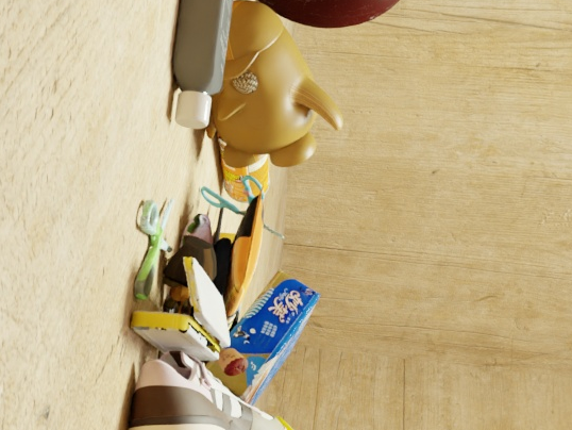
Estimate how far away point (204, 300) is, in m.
0.987
